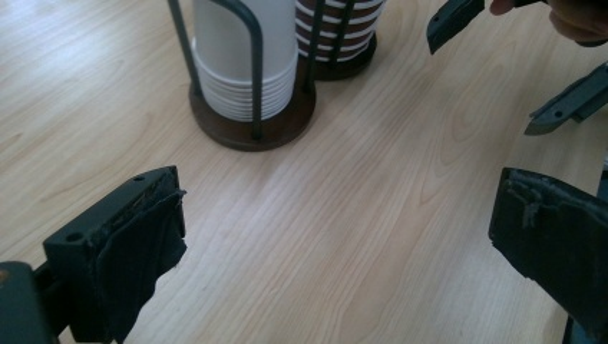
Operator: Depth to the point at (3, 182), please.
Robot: Maybe 21.8 cm.
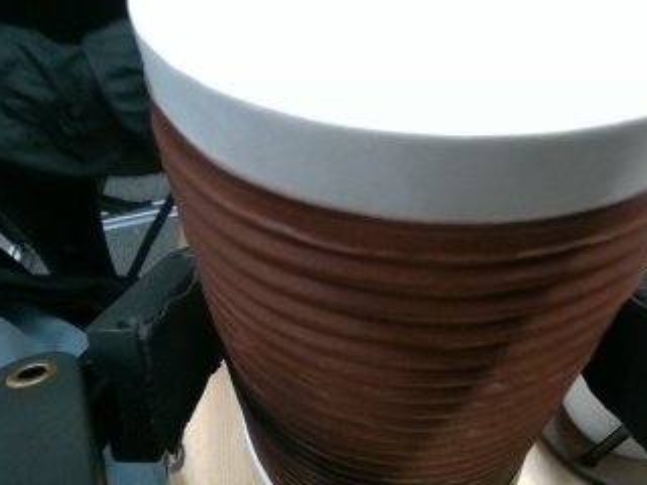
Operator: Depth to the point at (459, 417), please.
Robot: Maybe 6.0 cm.
